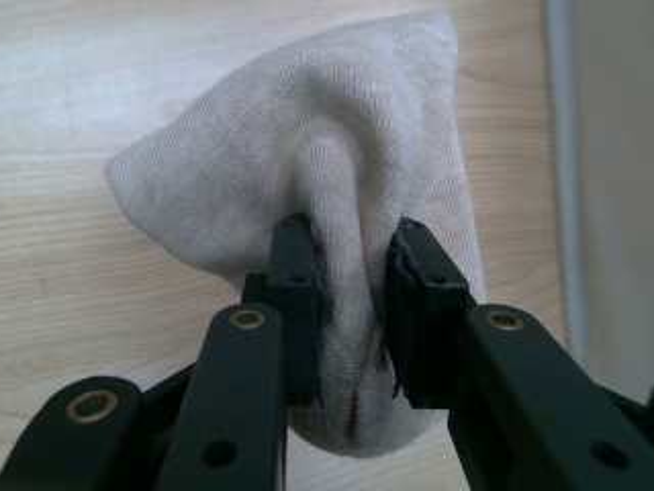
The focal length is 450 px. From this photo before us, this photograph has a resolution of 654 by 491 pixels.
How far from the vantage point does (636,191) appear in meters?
0.182

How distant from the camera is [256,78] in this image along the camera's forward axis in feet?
0.333

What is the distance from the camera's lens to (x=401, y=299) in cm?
9.0

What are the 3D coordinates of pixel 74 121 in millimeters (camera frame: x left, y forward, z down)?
(92, 156, -45)

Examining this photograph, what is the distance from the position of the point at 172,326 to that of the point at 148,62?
10.1 centimetres

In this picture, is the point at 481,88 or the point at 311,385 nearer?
the point at 311,385

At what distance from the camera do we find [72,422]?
0.178ft

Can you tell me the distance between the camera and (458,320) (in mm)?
82

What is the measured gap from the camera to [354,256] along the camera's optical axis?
0.320 ft

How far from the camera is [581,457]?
0.165ft

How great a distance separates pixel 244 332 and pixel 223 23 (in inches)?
5.48

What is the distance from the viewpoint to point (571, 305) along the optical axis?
21.3 cm

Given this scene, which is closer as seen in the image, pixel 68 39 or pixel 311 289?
pixel 311 289

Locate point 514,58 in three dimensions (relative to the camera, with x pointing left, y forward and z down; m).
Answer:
(-0.081, 0.197, -0.081)

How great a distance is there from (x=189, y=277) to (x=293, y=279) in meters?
0.103

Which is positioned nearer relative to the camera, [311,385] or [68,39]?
[311,385]

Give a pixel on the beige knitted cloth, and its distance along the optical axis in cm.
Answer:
(319, 174), 10.0 cm

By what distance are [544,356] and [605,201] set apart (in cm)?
15.5
